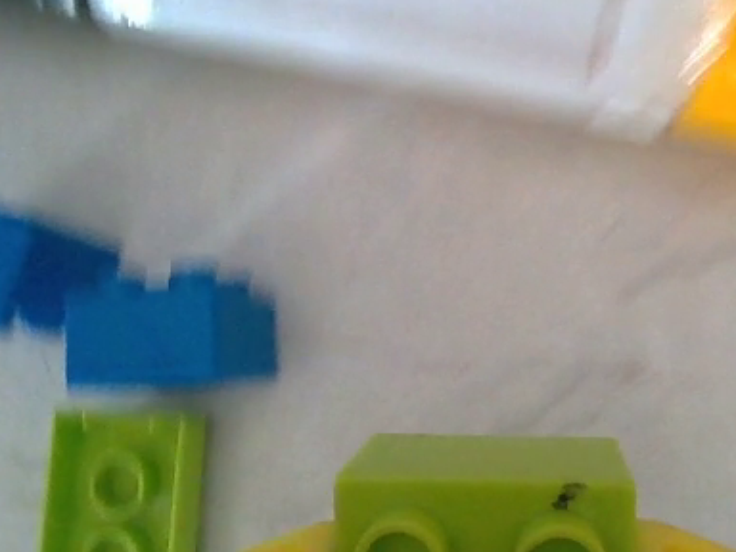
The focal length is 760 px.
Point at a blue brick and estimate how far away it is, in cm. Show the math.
Position in the image: (194, 332)
Edge pixels: (68, 328), (275, 328)
Apparent size = 275 - 68 = 207 px
Actual size ≈ 4.1 cm
Distance = focal length * actual size / apparent size = 760 * 4.1 / 207 = 15.1 cm
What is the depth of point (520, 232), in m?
0.169
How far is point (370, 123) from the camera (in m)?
0.177
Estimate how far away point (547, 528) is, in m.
0.072
